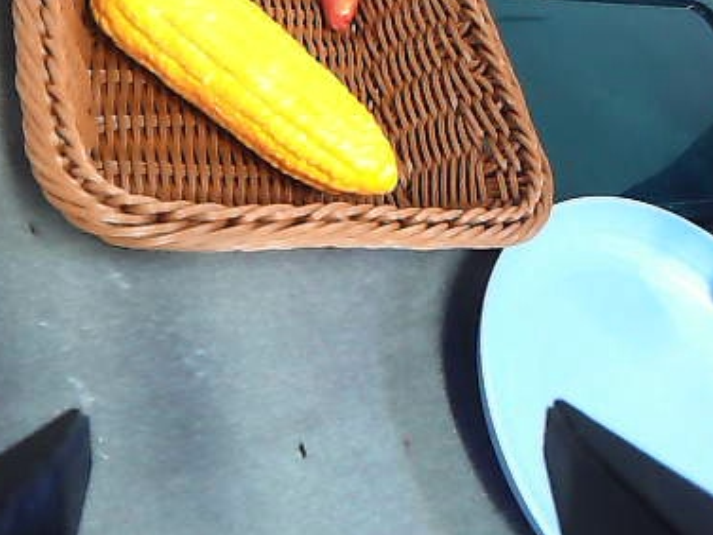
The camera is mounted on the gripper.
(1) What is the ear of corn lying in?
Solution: The corn is lying in the wicker basket.
(2) Let me know the depth of the surface at (131, 178). Answer in centimetres. Tell me briefly.
Solution: 31.9 centimeters.
(3) How far does the surface at (123, 67) lie from the point of view of this shot? Answer in centimetres. Answer in a sentence.
Solution: Its depth is about 34.2 centimeters.
(4) Determine the distance from the corn located at (243, 63) to the wicker basket located at (63, 129). Answer in centimetres. Answer in a sentence.
Solution: It comes to 8.2 centimeters.
(5) Of the two, the wicker basket located at (63, 129) and the corn located at (243, 63), which one is farther back? Tell me briefly.
Solution: Looks like the corn.
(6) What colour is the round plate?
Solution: The plate is light blue.
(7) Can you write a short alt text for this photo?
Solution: A wrist camera view of a toy-like ear of corn in a woven basket, with a round plate nearby on a grey surface.
